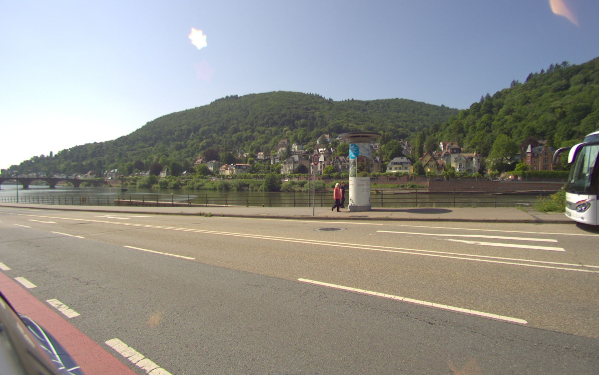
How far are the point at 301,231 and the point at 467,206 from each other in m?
10.8

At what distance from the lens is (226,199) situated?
24.3 meters

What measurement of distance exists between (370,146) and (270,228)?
8101 millimetres

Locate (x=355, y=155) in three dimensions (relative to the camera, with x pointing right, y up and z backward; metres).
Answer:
(3.38, 1.68, -17.28)

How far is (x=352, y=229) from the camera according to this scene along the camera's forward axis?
11.5m

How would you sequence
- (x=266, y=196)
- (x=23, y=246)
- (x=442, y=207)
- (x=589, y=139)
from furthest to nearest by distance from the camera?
1. (x=266, y=196)
2. (x=442, y=207)
3. (x=589, y=139)
4. (x=23, y=246)

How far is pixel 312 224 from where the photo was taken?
1374cm

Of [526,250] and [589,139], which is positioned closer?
[526,250]

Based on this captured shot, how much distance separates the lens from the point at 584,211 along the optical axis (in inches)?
402

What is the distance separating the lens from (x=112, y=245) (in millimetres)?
8720

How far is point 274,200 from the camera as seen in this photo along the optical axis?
73.5 ft

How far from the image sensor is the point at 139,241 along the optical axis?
32.0ft

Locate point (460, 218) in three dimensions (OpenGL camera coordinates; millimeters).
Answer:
(7069, -1319, -13305)

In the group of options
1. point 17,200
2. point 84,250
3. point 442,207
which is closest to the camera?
point 84,250

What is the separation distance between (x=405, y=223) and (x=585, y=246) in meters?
5.97

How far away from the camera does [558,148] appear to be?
12147 millimetres

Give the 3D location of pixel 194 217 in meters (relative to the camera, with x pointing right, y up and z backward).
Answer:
(-6.38, -1.89, -19.82)

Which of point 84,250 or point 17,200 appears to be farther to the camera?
point 17,200

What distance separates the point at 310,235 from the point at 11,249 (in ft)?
27.5

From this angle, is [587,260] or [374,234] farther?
[374,234]

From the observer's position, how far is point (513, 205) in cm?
1646

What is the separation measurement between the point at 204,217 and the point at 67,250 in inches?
434

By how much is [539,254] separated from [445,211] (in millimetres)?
9363
